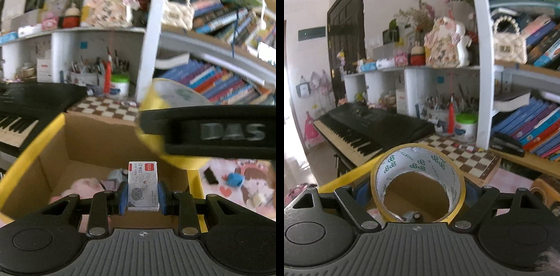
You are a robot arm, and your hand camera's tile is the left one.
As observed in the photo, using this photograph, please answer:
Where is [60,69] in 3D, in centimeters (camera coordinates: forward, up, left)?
(63.1, 32.0, 36.3)

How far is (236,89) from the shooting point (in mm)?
533

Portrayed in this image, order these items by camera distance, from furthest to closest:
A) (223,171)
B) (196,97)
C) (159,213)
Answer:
1. (223,171)
2. (159,213)
3. (196,97)

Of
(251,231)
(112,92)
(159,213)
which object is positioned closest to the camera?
(251,231)

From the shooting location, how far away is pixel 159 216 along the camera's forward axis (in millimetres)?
252

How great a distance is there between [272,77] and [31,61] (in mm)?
1403

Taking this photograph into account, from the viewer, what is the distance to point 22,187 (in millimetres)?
168

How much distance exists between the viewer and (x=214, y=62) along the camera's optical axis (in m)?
0.48

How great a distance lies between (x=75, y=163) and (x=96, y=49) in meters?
0.66

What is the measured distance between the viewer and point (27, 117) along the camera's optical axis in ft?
1.42

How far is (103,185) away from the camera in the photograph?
25.3cm

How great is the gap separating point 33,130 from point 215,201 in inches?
18.36

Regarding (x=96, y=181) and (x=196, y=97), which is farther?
(x=96, y=181)

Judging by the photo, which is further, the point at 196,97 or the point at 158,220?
the point at 158,220

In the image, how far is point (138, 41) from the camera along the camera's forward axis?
666 mm

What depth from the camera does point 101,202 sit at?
83 millimetres

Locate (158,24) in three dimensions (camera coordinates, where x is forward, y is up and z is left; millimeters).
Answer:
(393, 349, -58)

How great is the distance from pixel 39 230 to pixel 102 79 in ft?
2.33

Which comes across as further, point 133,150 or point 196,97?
point 133,150

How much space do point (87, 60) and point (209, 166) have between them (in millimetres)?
723

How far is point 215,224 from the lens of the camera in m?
0.06

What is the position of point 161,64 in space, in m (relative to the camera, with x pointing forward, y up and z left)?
(0.501, 0.255, -0.079)

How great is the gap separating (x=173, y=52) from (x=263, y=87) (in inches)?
17.66
